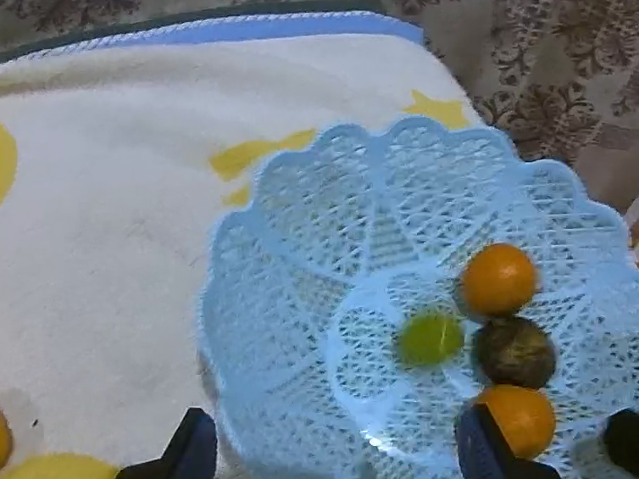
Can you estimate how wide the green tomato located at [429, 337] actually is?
0.03 m
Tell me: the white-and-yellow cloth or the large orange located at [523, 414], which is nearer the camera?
the large orange
